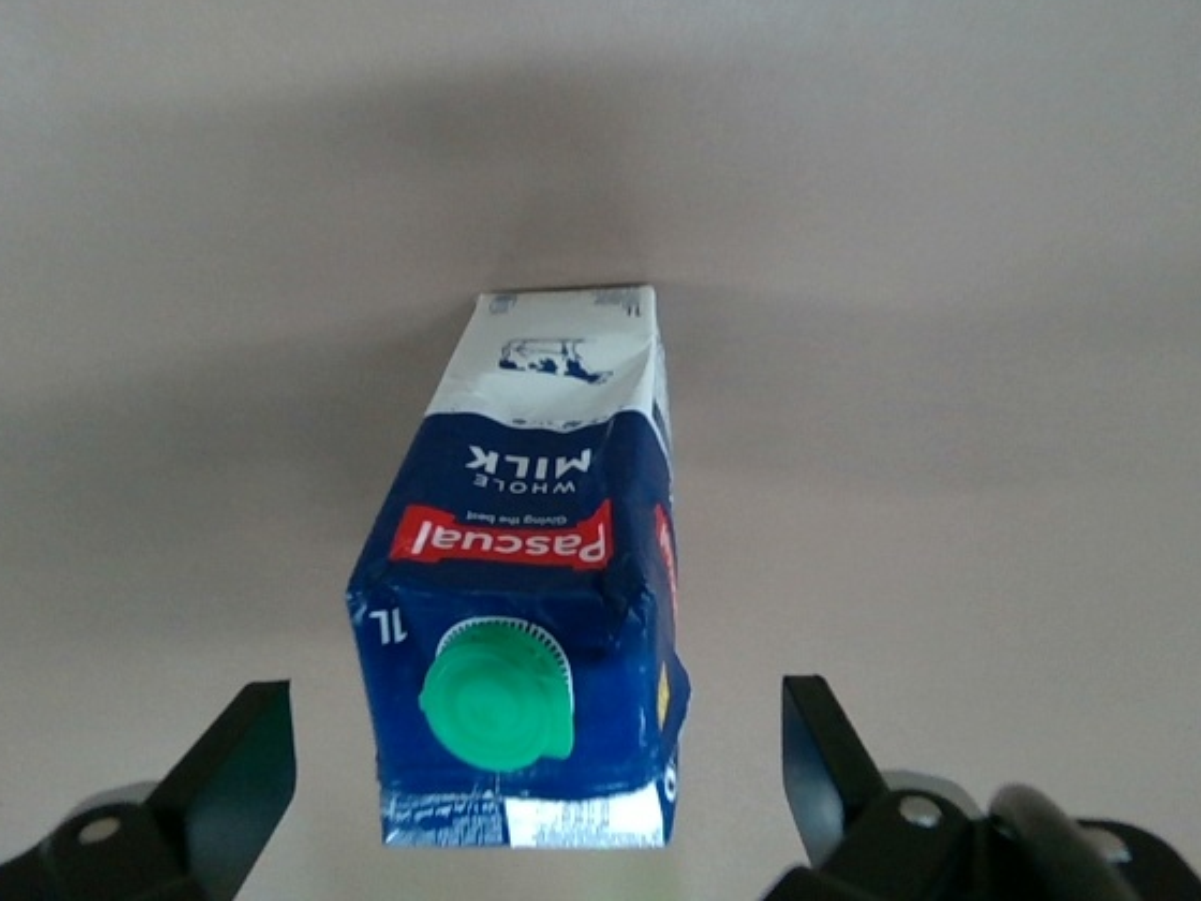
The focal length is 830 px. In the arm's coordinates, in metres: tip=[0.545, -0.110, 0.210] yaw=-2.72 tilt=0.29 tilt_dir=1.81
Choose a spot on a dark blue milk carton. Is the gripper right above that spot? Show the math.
Dark blue milk carton: at (513, 588)
Spot straight below the gripper: (544, 642)
Offset right in the image ~ -0.008 m
Offset up in the image ~ 0.007 m
Image right, in the arm's axes = (cos(yaw), sin(yaw)) = (cos(-2.72), sin(-2.72)) = (-0.912, -0.409)
Image up, in the arm's axes = (-sin(yaw), cos(yaw)) = (0.409, -0.912)
Move = offset right * image right + offset up * image up = -0.008 * (-0.912, -0.409) + 0.007 * (0.409, -0.912) = (0.010, -0.003) m
New position = tip + move = (0.545, -0.110) + (0.010, -0.003) = (0.555, -0.113) m
Length of the move = sqrt(0.010**2 + (-0.003)**2) = 0.010 m
Lined up (within 0.02 m)? 0.010 < 0.02, so yes
